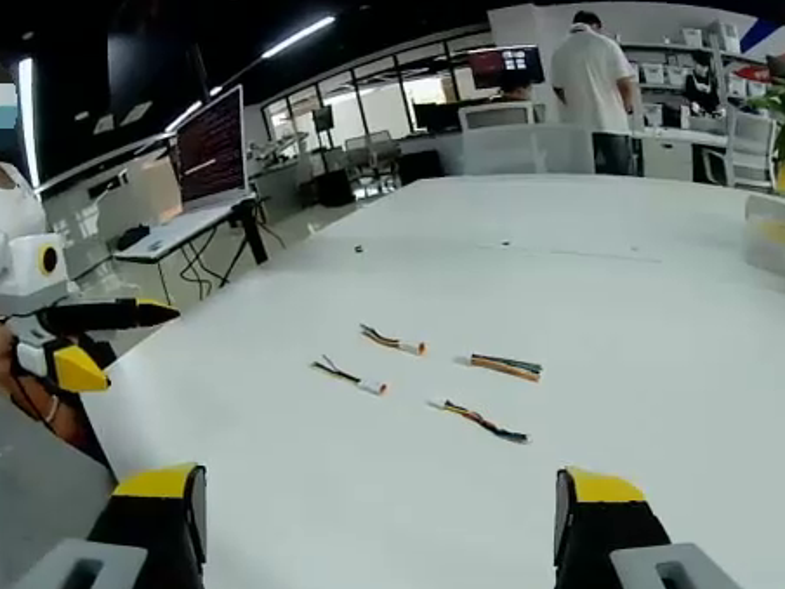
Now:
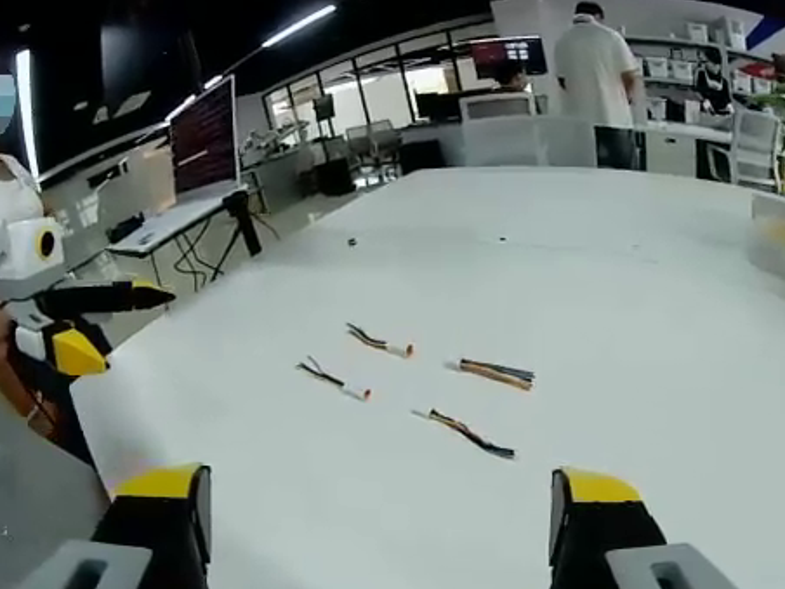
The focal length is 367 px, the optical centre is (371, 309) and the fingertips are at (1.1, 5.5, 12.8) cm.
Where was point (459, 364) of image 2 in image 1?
[470, 359]
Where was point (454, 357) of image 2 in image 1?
[465, 352]
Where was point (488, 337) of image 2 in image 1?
[496, 333]
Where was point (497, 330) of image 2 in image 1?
[504, 328]
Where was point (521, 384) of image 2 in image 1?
[530, 376]
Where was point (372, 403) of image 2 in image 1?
[387, 398]
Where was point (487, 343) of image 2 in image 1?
[495, 338]
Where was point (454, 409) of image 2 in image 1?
[467, 399]
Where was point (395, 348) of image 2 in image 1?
[407, 346]
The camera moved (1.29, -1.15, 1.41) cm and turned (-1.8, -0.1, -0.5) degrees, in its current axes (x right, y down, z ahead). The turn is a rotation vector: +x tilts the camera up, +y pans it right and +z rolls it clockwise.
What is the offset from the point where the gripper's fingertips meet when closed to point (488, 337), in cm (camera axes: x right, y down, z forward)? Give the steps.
Same point in image 1: (496, 333)
Lens distortion: too large to triangulate
Depth ≈ 34.3 cm
Right of the camera ≈ 11.3 cm
Down from the camera ≈ 2.7 cm
From the fingertips = (right, down, depth) - fingertips = (11.3, 2.7, 34.3) - (1.1, 5.5, 12.8) = (10.2, -2.8, 21.5) cm
Between the fingers? no
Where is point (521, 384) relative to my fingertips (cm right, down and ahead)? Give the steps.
Same point in image 1: (530, 376)
Lens distortion: small
With the camera's turn undone = (530, 376) rotated by (1.8, 0.1, 0.5) degrees = (529, 366)
Disparity in y = 366 - 384 = -18 px
Pixels from centre = 366 - 309 = 57 px
Depth = (focal length × move down - pixels from centre × move ahead) / disparity = (367 × (-1.15) - 57 × 1.41) / (-18) = (-422.05 - 80.37) / (-18) = -502.42 / (-18) = 27.9 cm
Right of the camera ≈ 12.3 cm
Down from the camera ≈ 6.2 cm
From the fingertips = (right, down, depth) - fingertips = (12.3, 6.2, 27.9) - (1.1, 5.5, 12.8) = (11.2, 0.7, 15.1) cm
Between the fingers? no
